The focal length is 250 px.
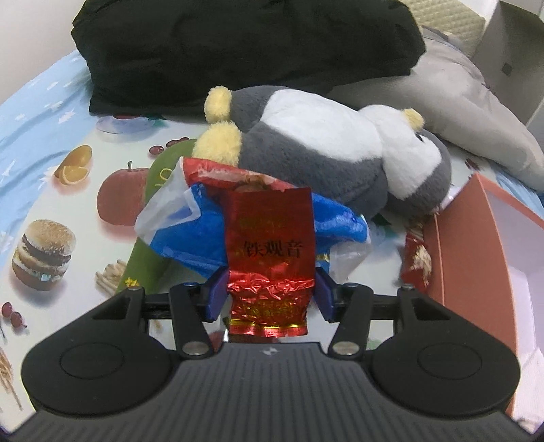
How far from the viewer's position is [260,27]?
0.987 feet

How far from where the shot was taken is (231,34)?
29.7 centimetres

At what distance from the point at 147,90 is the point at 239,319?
34.9 centimetres

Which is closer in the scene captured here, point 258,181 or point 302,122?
point 258,181

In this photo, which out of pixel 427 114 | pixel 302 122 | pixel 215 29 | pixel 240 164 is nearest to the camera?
pixel 240 164

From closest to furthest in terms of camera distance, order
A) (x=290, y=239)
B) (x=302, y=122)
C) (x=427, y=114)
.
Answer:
(x=290, y=239), (x=302, y=122), (x=427, y=114)

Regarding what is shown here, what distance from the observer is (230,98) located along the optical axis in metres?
0.27

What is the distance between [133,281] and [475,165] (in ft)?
2.28

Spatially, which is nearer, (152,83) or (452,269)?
(452,269)

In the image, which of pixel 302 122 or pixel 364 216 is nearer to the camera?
pixel 302 122

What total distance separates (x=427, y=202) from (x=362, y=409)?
0.907ft

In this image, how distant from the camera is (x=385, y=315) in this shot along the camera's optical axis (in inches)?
3.58

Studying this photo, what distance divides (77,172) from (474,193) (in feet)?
1.61

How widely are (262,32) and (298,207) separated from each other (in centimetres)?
31.1

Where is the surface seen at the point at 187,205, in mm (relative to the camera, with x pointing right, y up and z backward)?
(-47, 4, -137)

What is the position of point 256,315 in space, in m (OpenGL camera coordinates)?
(-0.009, -0.061, -0.144)

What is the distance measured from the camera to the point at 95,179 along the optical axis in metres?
0.26

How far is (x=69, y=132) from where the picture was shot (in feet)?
1.00

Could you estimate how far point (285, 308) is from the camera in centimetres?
14.1

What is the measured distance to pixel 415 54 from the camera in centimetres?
31.8

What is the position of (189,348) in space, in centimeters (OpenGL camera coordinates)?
(-2.2, -3.7, -6.0)

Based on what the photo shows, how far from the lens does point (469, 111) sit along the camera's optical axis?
1.227 feet

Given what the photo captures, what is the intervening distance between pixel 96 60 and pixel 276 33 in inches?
12.06
